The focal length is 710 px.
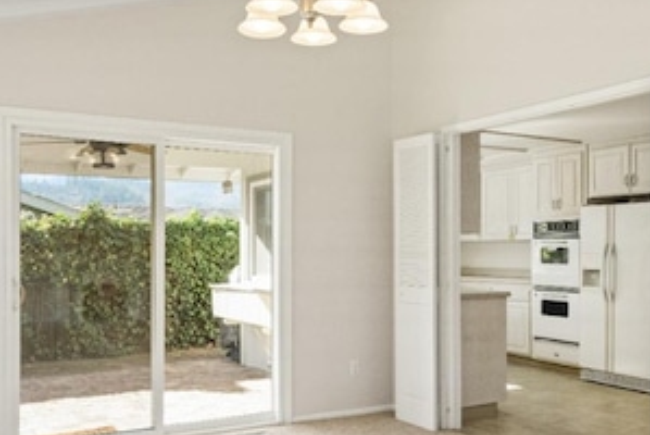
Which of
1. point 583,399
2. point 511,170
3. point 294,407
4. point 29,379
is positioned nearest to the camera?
point 29,379

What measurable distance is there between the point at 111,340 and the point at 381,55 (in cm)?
294

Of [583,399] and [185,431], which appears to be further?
[583,399]

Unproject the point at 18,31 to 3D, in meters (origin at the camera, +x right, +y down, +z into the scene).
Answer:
(-1.83, -1.10, 4.25)

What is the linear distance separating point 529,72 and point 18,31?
308 cm

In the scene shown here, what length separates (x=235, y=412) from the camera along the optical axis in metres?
5.23

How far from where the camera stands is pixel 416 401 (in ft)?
16.6

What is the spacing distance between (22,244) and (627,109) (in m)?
4.55

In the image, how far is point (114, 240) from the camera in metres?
4.62

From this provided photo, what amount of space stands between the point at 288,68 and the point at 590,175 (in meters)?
3.82

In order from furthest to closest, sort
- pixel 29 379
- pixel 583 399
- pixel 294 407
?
1. pixel 583 399
2. pixel 294 407
3. pixel 29 379

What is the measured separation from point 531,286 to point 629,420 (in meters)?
2.75

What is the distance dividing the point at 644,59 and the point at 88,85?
3181 mm

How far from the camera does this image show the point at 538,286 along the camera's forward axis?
7.84 m

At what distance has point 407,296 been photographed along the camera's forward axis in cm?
519

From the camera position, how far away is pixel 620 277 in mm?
6826

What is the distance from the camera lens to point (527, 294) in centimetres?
807

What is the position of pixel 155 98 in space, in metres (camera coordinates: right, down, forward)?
(-1.12, -0.77, 4.70)

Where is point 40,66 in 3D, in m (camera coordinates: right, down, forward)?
(-1.72, -0.90, 4.31)

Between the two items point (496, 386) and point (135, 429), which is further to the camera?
point (496, 386)

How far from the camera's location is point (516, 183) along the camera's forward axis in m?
8.45

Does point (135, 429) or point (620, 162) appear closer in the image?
point (135, 429)

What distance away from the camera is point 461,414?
5.28 metres
